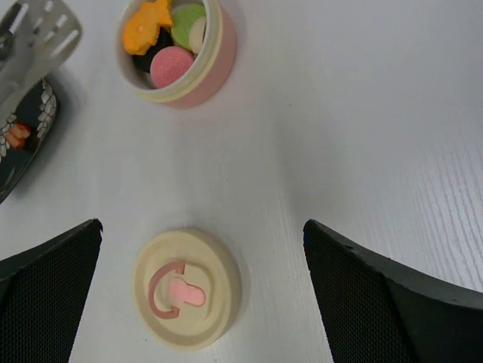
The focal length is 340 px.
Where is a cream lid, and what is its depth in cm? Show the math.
Pixel: (186, 273)
Edges: (146, 247), (227, 328)
Span in pixels = sqrt((227 - 146)**2 + (328 - 247)**2) = 115 px
True span ~ 11.2 cm
Depth = focal length * true span / span in pixels = 340 * 11.2 / 115 = 33.1 cm
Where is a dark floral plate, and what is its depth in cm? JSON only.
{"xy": [0, 164], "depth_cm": 47.9}
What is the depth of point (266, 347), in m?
0.30
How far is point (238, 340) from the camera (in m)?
0.32
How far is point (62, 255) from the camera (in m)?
0.11
